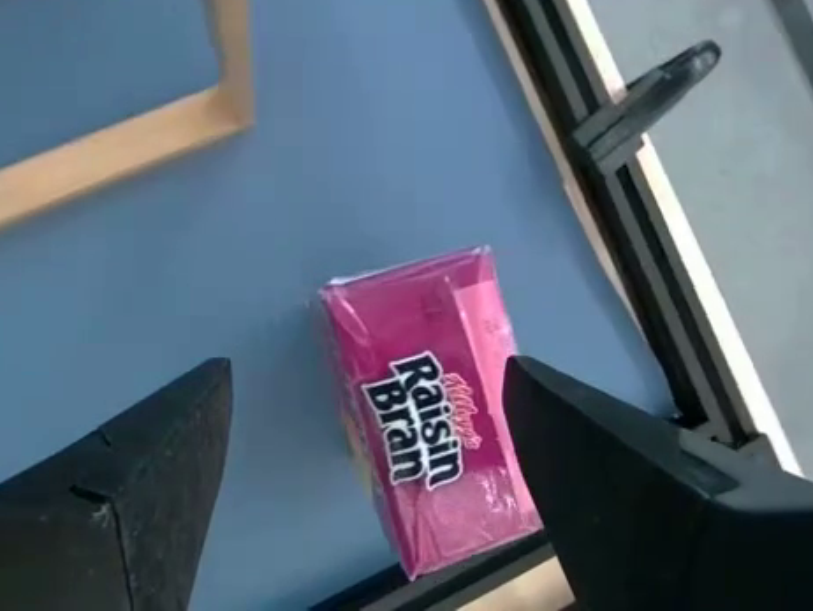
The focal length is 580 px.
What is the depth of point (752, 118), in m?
1.147
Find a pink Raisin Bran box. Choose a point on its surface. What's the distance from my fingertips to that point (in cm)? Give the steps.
Where the fingertips would meet: at (379, 394), depth ≈ 10.9 cm
Pink Raisin Bran box: at (423, 337), depth ≈ 12.9 cm
Forward = object depth − fingertip depth = 12.9 − 10.9 = 2.0 cm
Right of the fingertips ≈ 1.2 cm
Down from the fingertips ≈ -0.9 cm
Distance = √(forward² + right² + down²) = √(2.0² + 1.2² + (-0.9)²) = 2.5 cm
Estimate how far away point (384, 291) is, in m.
0.133
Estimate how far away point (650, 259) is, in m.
0.265
